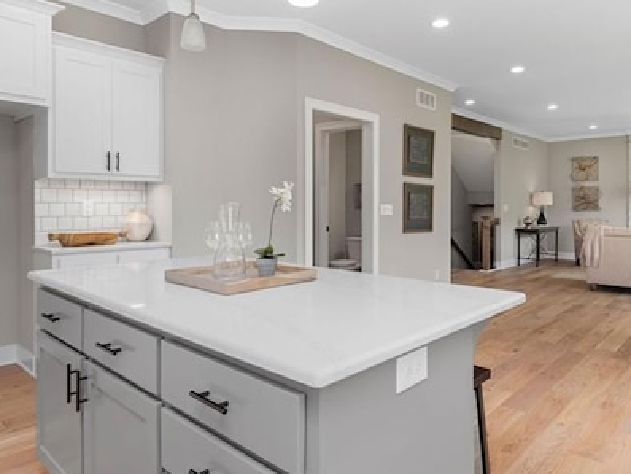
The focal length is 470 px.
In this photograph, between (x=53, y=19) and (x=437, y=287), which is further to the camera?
(x=53, y=19)

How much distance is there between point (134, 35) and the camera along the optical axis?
3.69 meters

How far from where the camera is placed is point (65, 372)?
6.09ft

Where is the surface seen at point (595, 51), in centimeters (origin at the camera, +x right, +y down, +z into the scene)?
(275, -182, 437)

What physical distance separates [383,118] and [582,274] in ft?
17.0

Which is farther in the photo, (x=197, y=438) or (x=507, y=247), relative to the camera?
(x=507, y=247)

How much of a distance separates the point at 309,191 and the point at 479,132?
455cm

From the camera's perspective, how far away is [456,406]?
52.9 inches

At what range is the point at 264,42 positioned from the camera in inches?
152

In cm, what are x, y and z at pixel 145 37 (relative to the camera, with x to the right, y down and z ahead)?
(-133, -158, 373)

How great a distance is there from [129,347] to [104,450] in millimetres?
423

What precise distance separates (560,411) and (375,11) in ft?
9.99

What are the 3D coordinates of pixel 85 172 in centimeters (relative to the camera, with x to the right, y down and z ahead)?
(-154, -44, 326)

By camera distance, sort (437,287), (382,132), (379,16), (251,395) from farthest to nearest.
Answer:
(382,132) > (379,16) > (437,287) > (251,395)

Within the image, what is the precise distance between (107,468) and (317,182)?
16.0ft

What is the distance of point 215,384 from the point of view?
1129mm

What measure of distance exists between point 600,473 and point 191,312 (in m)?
1.93

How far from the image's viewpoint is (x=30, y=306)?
345 cm

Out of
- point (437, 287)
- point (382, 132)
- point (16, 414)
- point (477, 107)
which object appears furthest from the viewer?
point (477, 107)

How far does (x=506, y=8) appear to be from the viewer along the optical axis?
3446 mm

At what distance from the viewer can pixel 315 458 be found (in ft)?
3.12

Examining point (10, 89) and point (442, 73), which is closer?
point (10, 89)

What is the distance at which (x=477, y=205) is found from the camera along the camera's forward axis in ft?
31.2
